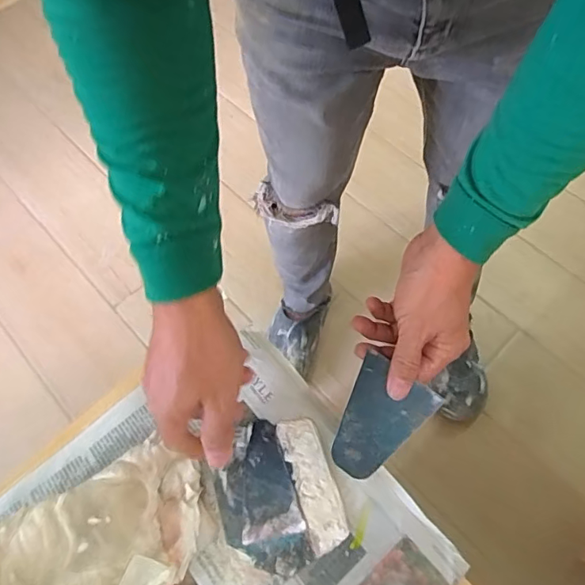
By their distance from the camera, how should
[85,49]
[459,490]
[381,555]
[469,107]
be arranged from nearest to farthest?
1. [85,49]
2. [381,555]
3. [469,107]
4. [459,490]

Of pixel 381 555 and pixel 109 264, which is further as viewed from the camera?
pixel 109 264

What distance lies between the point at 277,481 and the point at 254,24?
17.84 inches

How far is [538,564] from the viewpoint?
0.90 meters

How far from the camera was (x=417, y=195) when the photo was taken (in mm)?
1184

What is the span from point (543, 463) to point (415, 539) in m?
0.67

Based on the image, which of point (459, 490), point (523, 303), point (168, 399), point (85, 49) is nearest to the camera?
point (85, 49)

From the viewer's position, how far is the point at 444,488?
1.00 m

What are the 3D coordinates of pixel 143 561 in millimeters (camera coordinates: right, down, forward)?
(-121, 219, 429)

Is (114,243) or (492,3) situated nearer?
(492,3)

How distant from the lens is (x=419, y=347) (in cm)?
42.1

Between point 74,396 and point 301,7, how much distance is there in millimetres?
900

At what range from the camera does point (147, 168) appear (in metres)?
0.32

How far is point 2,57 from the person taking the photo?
5.080 ft

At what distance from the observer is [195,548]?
0.44 m

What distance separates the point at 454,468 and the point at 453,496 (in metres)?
0.05

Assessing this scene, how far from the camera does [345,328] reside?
1.11 m

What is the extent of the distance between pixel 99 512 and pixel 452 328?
0.33 meters

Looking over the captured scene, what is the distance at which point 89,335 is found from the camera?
3.749 ft

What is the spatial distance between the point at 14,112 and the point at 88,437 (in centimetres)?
128.6

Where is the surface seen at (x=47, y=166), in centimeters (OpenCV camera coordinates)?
(-63.3, -32.8, 131.6)

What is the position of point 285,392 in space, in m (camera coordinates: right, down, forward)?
(-0.006, 0.096, 0.494)

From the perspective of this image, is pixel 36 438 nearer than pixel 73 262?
Yes
